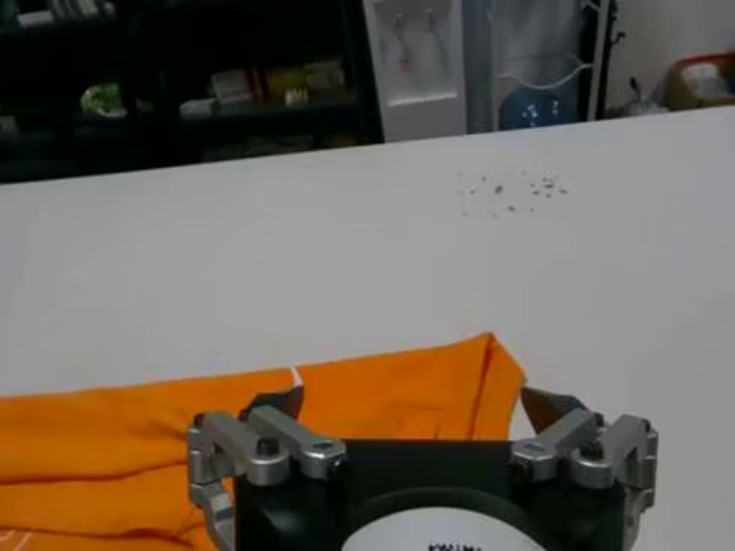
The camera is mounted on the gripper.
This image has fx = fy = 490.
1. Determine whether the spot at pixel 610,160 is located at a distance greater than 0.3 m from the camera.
Yes.
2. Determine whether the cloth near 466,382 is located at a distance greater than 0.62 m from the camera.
No.
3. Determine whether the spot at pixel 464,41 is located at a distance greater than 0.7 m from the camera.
Yes.
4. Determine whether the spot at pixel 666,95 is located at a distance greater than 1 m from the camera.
Yes.
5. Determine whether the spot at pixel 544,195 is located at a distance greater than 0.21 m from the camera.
Yes.
